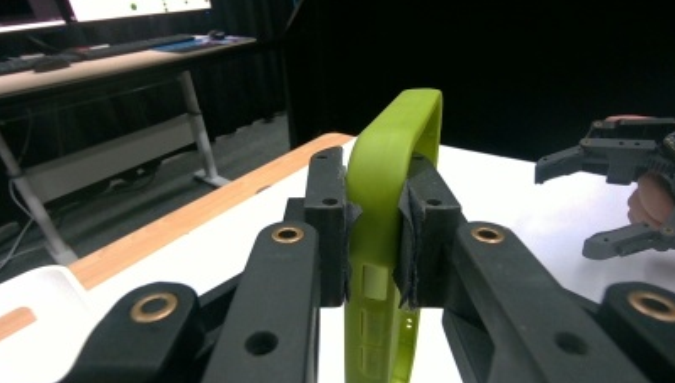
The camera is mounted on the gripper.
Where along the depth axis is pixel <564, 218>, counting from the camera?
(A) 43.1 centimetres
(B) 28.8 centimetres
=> A
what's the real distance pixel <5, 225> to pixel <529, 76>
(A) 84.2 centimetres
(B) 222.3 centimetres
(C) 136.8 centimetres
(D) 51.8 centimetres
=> B
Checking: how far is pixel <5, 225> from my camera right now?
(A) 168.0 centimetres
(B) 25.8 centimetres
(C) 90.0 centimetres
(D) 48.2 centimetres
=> A
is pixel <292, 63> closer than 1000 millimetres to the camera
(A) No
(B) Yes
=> A
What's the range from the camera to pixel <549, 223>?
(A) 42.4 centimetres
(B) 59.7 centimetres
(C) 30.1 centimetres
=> A
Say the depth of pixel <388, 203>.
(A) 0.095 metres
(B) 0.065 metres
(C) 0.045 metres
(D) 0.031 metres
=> A
